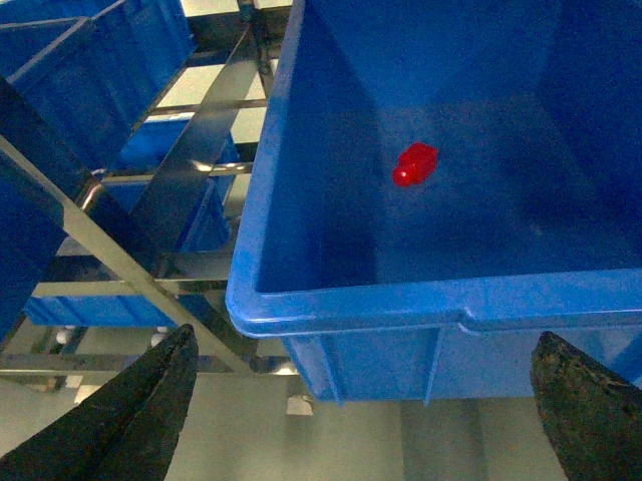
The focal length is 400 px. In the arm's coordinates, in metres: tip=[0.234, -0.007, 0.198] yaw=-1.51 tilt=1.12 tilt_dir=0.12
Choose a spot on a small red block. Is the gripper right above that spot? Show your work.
Small red block: pixel (413, 163)
Going straight down, the gripper lands at: (380, 459)
Error right in the picture ≈ 0.061 m
Error up in the picture ≈ 0.326 m
Picture right, in the arm's axes = (cos(yaw), sin(yaw)) = (cos(-1.51), sin(-1.51)) = (0.061, -0.998)
Picture up, in the arm's axes = (-sin(yaw), cos(yaw)) = (0.998, 0.061)
Move = error right * picture right + error up * picture up = 0.061 * (0.061, -0.998) + 0.326 * (0.998, 0.061) = (0.329, -0.041) m
Target = tip + move = (0.234, -0.007) + (0.329, -0.041) = (0.563, -0.048) m
Distance to move = sqrt(0.329^2 + (-0.041)^2) = 0.332 m
Lined up (within 0.02 m)? 0.332 >= 0.02, so no
